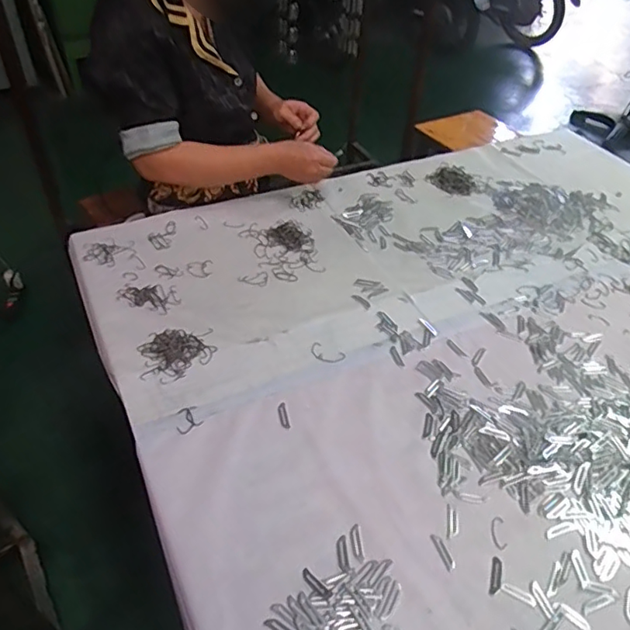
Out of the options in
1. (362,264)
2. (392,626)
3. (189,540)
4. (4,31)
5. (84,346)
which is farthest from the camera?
(4,31)

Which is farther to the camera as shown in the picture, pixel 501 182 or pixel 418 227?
pixel 501 182

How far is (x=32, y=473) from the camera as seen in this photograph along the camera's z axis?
1.37 metres

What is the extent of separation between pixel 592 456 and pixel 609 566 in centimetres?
13.1

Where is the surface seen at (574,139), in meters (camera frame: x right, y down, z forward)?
(0.676, -0.458, 1.410)

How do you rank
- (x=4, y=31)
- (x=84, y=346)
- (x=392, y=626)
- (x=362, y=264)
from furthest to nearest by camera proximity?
(x=4, y=31) → (x=84, y=346) → (x=362, y=264) → (x=392, y=626)

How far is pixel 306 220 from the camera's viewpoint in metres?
1.04

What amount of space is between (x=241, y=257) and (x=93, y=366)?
1.24 meters

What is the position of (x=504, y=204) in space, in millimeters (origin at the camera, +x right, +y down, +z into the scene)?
(395, -230, 1126)

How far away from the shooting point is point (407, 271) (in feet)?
3.11

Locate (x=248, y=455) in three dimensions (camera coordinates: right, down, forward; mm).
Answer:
(-80, 170, 657)

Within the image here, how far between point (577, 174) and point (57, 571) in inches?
62.16

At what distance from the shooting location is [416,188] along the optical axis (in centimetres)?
116.5

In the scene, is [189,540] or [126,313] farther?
[126,313]

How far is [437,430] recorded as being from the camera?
696mm

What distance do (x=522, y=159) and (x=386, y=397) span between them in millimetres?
852

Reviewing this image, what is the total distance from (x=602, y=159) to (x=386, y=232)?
26.16 inches

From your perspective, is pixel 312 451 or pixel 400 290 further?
pixel 400 290

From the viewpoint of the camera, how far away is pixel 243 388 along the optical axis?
72.8 centimetres

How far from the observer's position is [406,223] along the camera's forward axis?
1.06m

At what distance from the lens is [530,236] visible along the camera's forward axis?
104.4cm

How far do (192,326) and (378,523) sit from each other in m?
0.39

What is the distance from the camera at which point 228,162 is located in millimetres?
1024
